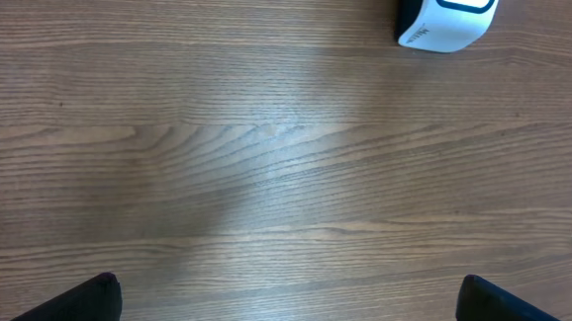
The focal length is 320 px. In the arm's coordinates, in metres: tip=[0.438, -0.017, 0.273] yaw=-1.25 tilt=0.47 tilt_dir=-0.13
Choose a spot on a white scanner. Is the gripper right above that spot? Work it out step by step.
White scanner: pixel (440, 25)
Spot straight below the gripper: (231, 198)
Offset right in the image ≈ 0.220 m
Offset up in the image ≈ 0.192 m
Image right, in the arm's axes = (cos(yaw), sin(yaw)) = (cos(-1.25), sin(-1.25)) = (0.315, -0.949)
Image up, in the arm's axes = (-sin(yaw), cos(yaw)) = (0.949, 0.315)
Move = offset right * image right + offset up * image up = 0.220 * (0.315, -0.949) + 0.192 * (0.949, 0.315) = (0.252, -0.148) m
New position = tip + move = (0.438, -0.017) + (0.252, -0.148) = (0.690, -0.165) m
Distance to move = sqrt(0.252^2 + (-0.148)^2) = 0.292 m
Lined up (within 0.02 m)? 0.292 >= 0.02, so no
